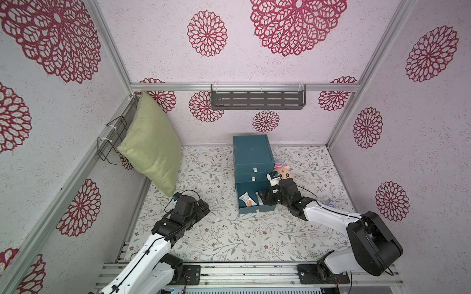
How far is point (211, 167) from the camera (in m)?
1.129
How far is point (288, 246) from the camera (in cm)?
83.4
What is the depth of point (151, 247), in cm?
50.8
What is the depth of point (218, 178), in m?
1.073
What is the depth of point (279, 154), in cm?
119.6
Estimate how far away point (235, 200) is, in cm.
98.3
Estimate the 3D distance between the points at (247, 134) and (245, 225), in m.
0.600
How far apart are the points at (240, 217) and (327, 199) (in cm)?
48.0
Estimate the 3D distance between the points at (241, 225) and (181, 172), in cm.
48.1
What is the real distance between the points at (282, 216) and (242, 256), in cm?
27.8
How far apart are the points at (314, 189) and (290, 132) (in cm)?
41.7
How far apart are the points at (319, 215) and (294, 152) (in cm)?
68.5
